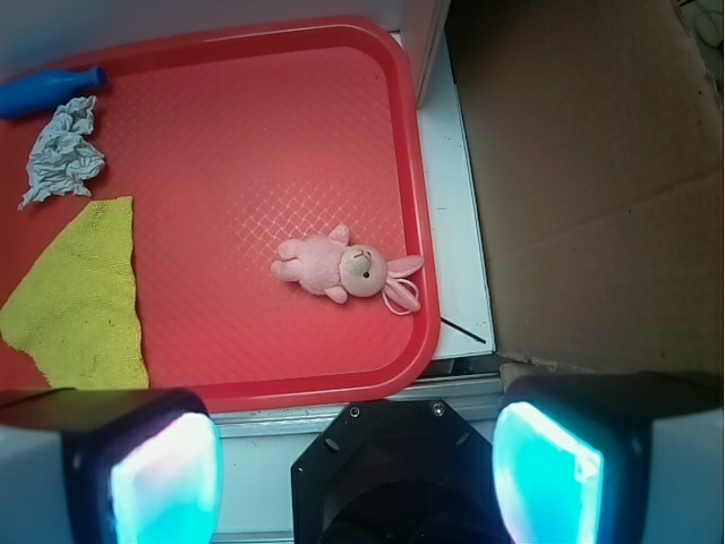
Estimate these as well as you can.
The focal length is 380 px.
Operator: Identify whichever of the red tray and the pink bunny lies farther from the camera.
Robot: The red tray.
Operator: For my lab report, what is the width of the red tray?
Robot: 0.237 meters.
